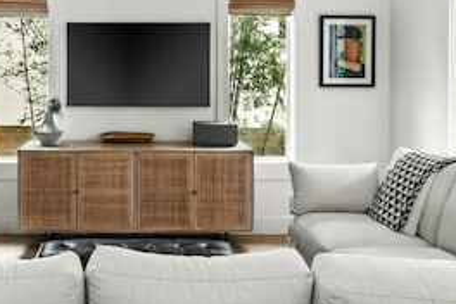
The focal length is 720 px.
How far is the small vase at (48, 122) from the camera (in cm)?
546.1
